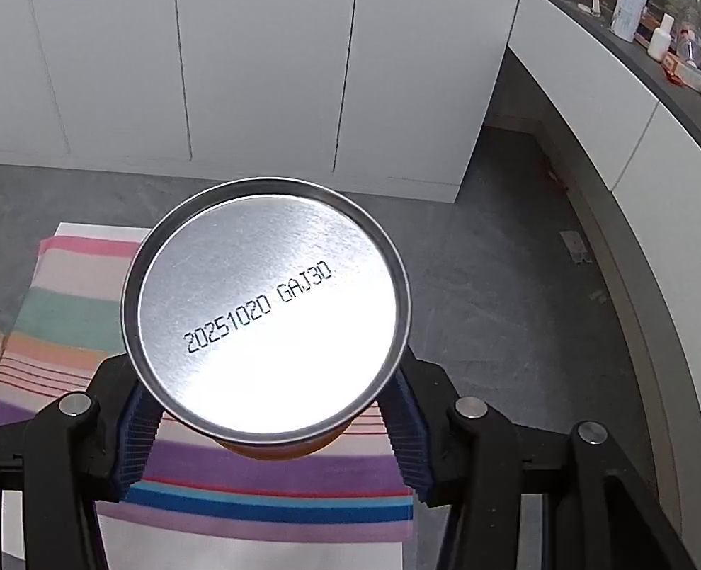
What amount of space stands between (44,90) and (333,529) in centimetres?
144.0

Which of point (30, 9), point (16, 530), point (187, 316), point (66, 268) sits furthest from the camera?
point (30, 9)

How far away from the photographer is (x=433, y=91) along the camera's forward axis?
1150 millimetres

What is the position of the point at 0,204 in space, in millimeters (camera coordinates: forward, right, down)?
(1166, -1228, -244)

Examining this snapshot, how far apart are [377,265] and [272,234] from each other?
0.070 ft

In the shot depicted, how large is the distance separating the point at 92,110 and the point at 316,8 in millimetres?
787

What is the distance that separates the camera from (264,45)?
1016 millimetres

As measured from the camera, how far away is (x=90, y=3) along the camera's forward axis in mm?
846

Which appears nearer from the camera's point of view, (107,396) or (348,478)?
(107,396)

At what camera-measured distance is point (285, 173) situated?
1.385 metres

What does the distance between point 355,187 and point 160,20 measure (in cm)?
81.6

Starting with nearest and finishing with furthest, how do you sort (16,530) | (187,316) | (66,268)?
(187,316) → (16,530) → (66,268)

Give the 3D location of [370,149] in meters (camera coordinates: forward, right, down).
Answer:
(1.315, 0.070, -0.415)

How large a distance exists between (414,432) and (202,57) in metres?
1.214

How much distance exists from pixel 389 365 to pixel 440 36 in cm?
116.7

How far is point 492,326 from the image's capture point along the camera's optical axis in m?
1.220

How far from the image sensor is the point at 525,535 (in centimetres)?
87.7

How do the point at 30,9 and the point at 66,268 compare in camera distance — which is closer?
the point at 66,268

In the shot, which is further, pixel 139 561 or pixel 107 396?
pixel 139 561

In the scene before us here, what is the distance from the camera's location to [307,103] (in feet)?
3.838

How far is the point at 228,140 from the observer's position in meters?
1.264

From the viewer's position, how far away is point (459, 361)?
1137 millimetres

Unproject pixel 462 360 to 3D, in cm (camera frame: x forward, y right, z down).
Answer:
(114.1, 30.2, 20.5)
